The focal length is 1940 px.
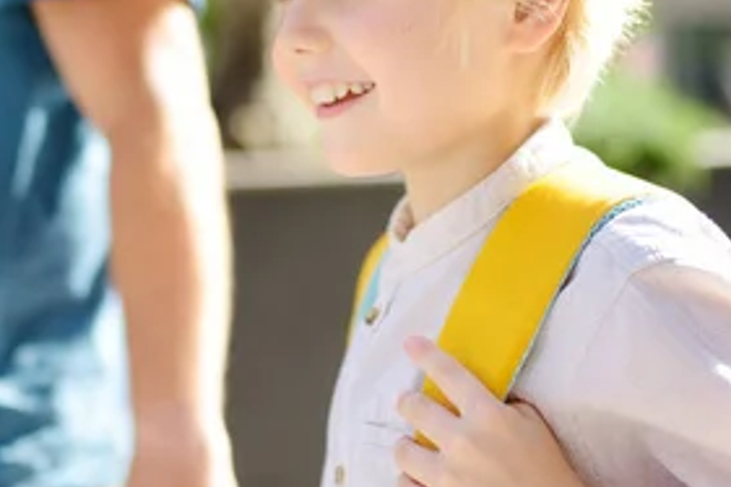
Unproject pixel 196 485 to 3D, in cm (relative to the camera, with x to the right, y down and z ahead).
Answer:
(-15, 22, 176)

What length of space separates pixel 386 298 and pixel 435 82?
0.65 ft

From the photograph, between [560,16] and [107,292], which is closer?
[560,16]

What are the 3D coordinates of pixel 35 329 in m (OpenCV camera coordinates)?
(-0.34, 0.09, 2.01)

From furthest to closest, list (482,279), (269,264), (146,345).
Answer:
(269,264), (146,345), (482,279)

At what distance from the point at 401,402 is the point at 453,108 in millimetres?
232

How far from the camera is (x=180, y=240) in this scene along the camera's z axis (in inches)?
73.4

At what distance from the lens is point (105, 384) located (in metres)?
2.07

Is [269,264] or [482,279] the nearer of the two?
[482,279]

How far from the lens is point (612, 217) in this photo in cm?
131

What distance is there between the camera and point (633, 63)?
9.80 m

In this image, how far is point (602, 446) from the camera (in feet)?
4.31

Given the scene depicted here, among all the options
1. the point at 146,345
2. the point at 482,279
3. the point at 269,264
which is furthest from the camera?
the point at 269,264

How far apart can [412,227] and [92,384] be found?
0.62 meters

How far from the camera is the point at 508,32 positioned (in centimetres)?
142

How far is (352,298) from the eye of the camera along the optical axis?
6.12m

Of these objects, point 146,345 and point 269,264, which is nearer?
point 146,345

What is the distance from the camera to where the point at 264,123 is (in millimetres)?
7980

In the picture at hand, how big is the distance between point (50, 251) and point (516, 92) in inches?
28.4

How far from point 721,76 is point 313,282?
23.7 m

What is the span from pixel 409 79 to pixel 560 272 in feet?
0.67

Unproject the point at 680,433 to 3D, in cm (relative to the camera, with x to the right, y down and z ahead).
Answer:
(20, 12, 126)

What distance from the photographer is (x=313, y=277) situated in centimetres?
606
